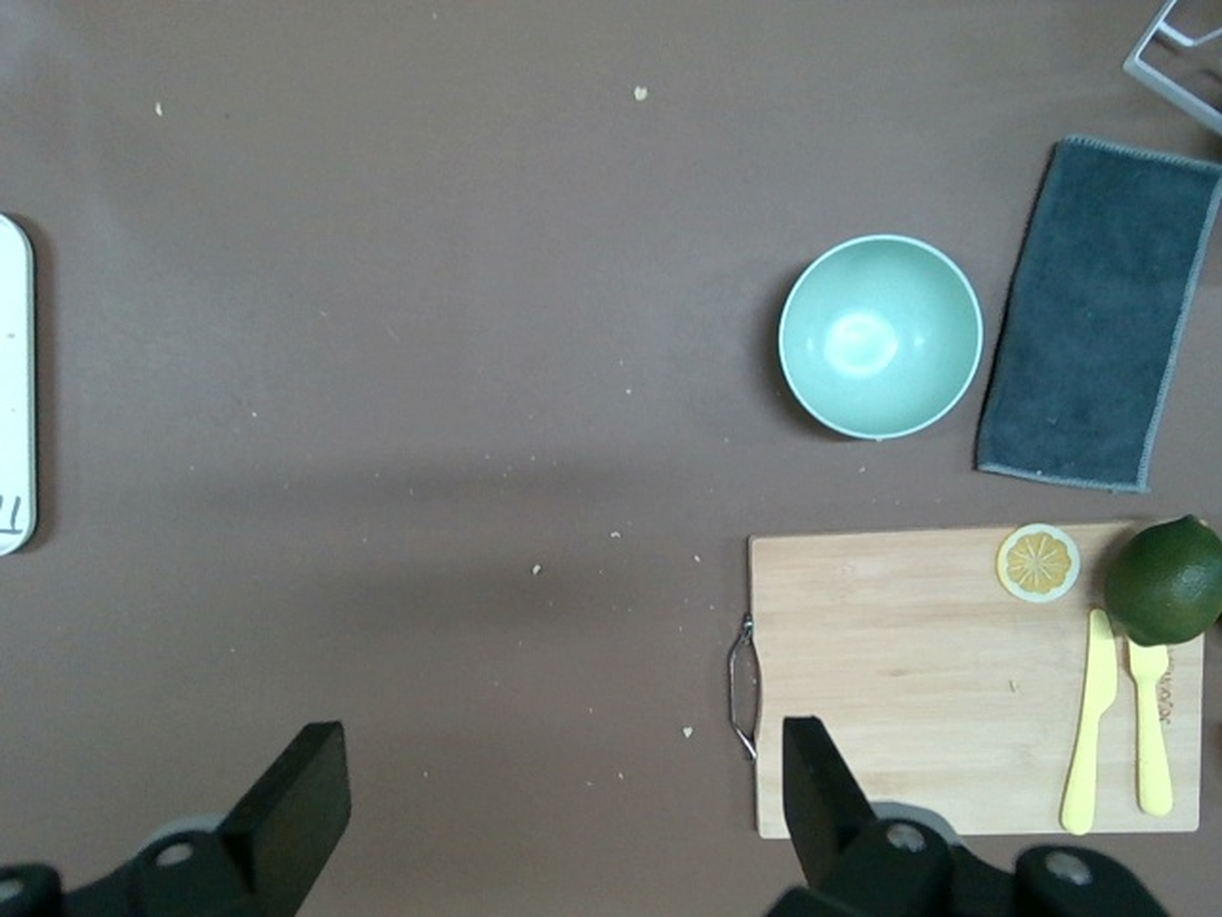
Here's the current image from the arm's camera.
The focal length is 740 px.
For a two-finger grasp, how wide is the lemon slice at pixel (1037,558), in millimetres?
roughly 59 mm
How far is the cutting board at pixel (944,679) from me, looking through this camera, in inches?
roughly 21.5 in
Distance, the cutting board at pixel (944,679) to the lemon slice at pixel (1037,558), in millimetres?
roughly 111 mm
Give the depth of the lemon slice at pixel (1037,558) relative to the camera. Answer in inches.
roughly 20.9 in
